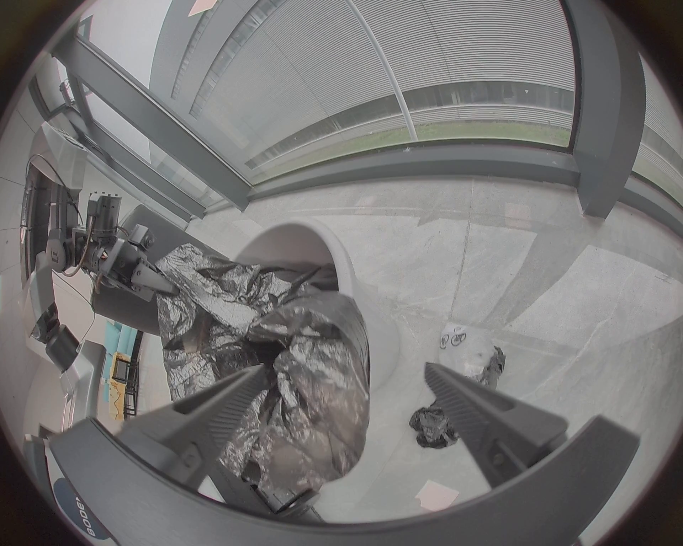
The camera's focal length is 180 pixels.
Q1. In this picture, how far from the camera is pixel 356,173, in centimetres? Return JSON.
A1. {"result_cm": 53.4}

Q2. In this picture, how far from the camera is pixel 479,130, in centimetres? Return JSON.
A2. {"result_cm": 30.7}

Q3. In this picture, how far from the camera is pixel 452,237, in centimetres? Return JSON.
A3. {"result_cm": 33.3}

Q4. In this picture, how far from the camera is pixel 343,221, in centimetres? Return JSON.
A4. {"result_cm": 50.7}

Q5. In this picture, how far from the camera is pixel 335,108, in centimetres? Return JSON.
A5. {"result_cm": 41.9}

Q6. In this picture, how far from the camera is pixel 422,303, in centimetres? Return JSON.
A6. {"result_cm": 31.8}

